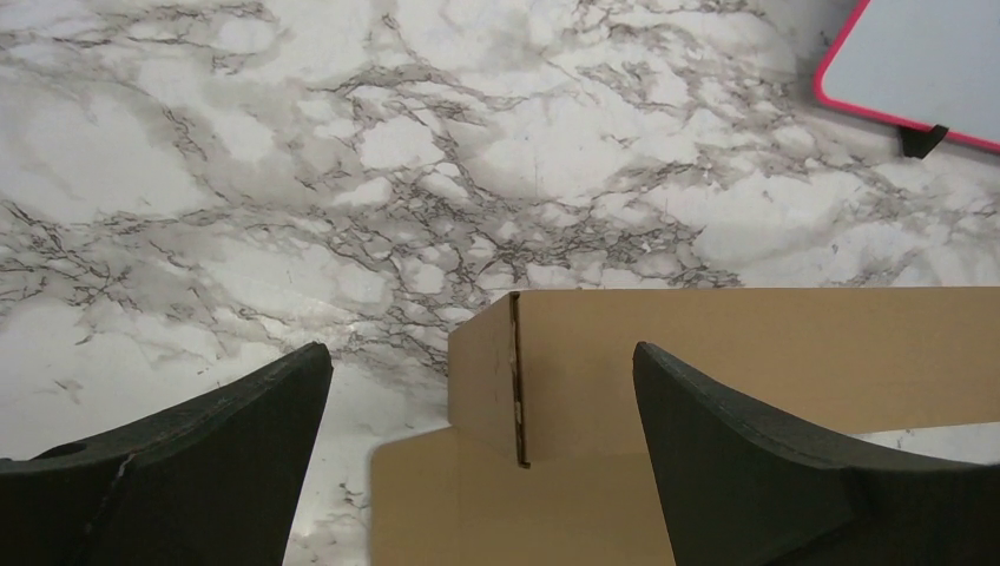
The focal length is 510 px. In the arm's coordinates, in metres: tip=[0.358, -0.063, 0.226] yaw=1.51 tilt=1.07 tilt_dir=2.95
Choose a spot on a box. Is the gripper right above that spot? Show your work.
Box: pixel (519, 488)
Spot straight below the gripper: (418, 371)
Offset right in the picture ≈ 0.071 m
Offset up in the picture ≈ -0.080 m
Picture right, in the arm's axes = (cos(yaw), sin(yaw)) = (cos(1.51), sin(1.51)) = (0.061, 0.998)
Picture up, in the arm's axes = (-sin(yaw), cos(yaw)) = (-0.998, 0.061)
Move = offset right * picture right + offset up * picture up = 0.071 * (0.061, 0.998) + (-0.080) * (-0.998, 0.061) = (0.084, 0.066) m
Target = tip + move = (0.358, -0.063) + (0.084, 0.066) = (0.442, 0.003) m
Length of the move = sqrt(0.084^2 + 0.066^2) = 0.107 m
Lined up (within 0.02 m)? 0.107 >= 0.02, so no
